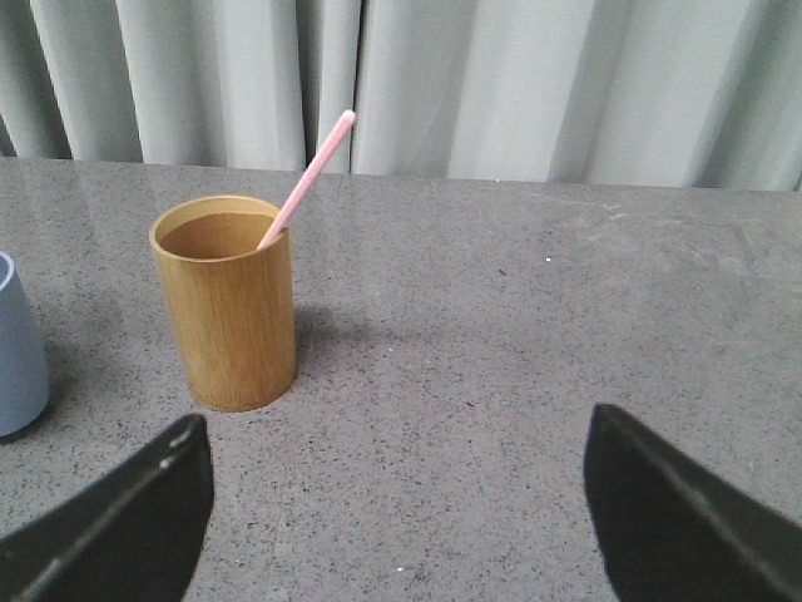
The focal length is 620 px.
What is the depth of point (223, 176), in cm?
70.5
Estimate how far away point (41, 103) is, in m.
0.712
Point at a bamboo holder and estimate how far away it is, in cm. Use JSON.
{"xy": [227, 289], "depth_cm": 36.2}
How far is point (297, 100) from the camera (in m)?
0.691
